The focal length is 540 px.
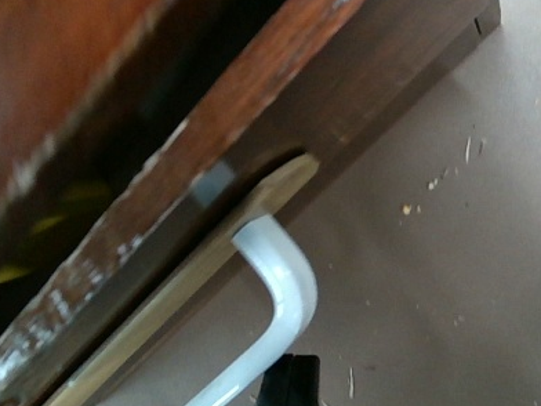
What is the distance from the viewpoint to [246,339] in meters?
0.325

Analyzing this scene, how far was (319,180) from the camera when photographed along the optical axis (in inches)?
11.42

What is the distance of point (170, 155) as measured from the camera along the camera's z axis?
4.02 inches

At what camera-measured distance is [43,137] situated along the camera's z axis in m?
0.088

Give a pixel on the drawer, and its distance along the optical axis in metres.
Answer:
(225, 158), 0.104 metres

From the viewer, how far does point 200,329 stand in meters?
0.338

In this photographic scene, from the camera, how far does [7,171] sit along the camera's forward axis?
0.300ft

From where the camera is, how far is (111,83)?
0.083 m

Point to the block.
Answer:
(11,276)

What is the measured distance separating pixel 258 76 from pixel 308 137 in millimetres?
40

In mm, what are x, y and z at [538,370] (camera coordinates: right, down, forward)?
(133, 83, 255)

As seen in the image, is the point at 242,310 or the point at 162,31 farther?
the point at 242,310

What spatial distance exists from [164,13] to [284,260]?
3.04 inches

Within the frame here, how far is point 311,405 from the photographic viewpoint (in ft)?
0.437

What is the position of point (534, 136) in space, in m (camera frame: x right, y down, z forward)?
(0.126, -0.032, 0.242)

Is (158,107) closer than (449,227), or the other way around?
(158,107)

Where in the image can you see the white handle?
(296,296)

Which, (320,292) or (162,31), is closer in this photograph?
(162,31)

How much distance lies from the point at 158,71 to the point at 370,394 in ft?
0.842

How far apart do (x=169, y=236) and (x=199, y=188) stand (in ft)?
0.054
